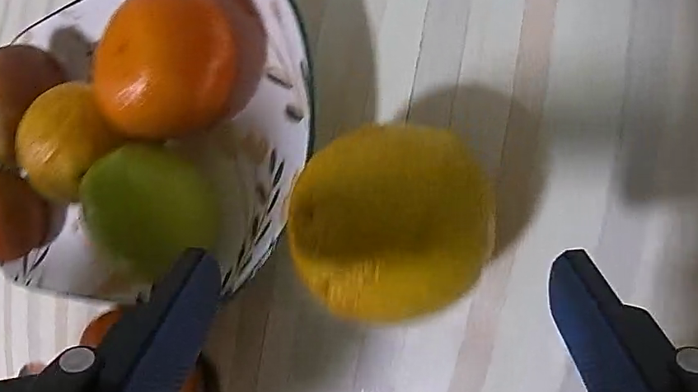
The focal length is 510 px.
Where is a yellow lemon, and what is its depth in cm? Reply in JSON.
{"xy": [393, 213], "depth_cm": 13.0}
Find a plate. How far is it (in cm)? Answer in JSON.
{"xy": [251, 157], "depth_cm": 20.6}
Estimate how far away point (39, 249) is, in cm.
25.3
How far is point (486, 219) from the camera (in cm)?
13.9
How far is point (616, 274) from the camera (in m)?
0.158
